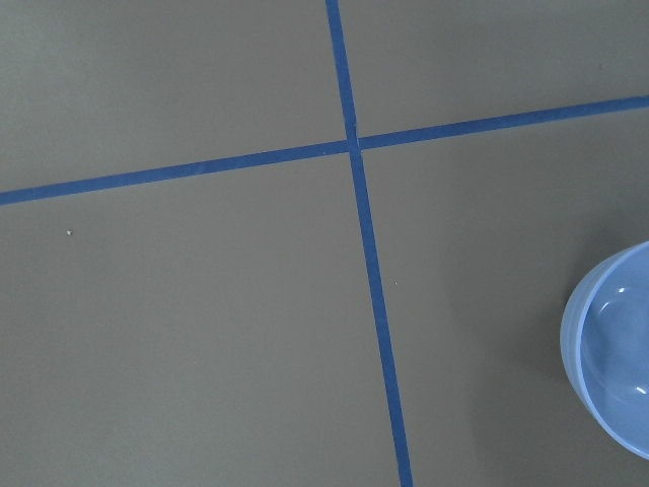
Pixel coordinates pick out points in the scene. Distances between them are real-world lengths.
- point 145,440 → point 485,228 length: 31.6 cm
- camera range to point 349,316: 37.3 cm
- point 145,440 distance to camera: 37.1 cm
